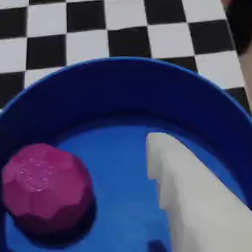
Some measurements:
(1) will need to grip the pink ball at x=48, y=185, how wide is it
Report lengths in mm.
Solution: 33 mm.
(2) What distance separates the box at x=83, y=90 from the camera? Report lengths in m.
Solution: 0.178 m.
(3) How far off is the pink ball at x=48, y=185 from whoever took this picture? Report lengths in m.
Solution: 0.154 m.
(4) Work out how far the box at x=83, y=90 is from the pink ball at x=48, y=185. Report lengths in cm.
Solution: 4.2 cm.
